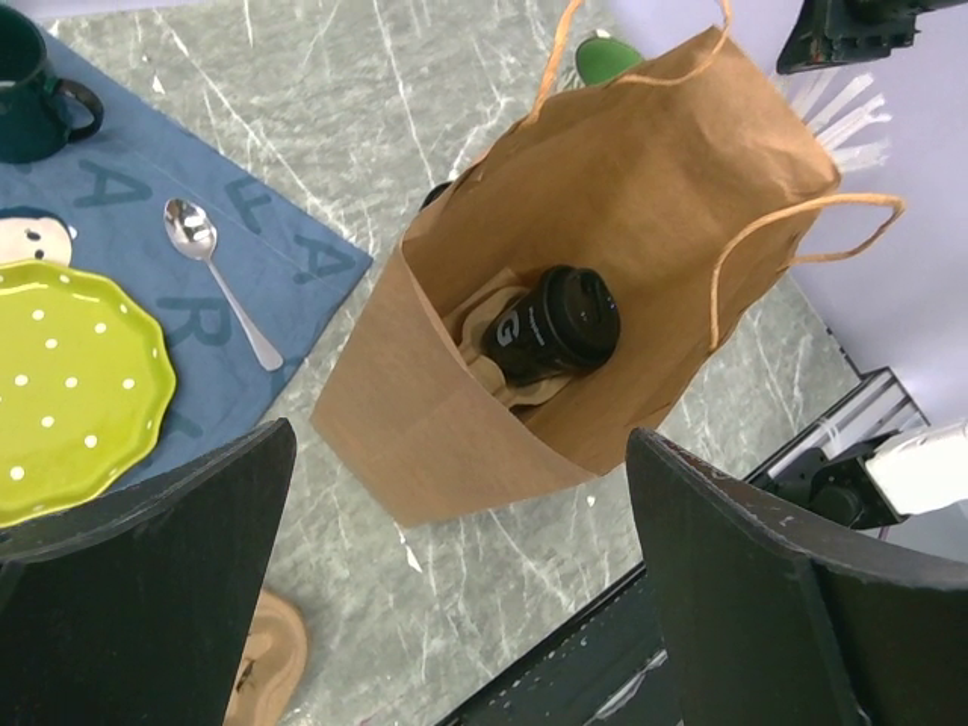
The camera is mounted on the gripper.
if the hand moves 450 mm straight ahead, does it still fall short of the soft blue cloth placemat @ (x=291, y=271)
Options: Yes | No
No
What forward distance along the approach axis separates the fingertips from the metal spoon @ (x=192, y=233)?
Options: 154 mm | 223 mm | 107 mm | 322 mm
322 mm
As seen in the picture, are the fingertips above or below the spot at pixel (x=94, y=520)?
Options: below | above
above
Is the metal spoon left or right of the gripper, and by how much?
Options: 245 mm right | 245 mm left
245 mm left
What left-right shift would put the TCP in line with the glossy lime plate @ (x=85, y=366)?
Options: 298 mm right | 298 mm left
298 mm left
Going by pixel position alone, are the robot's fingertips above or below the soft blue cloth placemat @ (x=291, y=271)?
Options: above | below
below
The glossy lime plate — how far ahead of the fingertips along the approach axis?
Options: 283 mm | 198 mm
198 mm
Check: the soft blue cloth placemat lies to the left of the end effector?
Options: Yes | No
Yes
